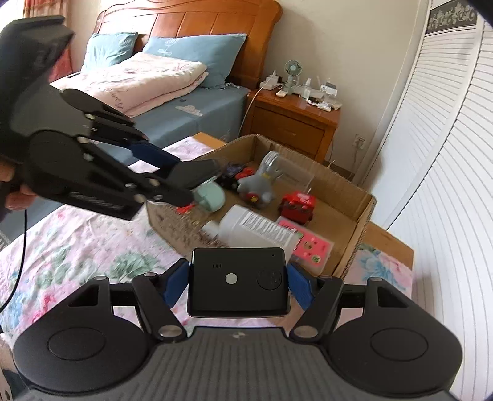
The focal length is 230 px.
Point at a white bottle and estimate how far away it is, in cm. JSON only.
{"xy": [256, 230], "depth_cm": 24.1}
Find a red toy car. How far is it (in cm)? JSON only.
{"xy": [297, 205], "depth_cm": 33.5}
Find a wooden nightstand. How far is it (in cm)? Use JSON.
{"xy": [293, 122], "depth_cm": 106.1}
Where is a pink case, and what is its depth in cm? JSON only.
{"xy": [311, 247], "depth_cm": 29.3}
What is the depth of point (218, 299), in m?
0.126
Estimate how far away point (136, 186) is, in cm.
14.3
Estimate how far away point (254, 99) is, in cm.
106.7
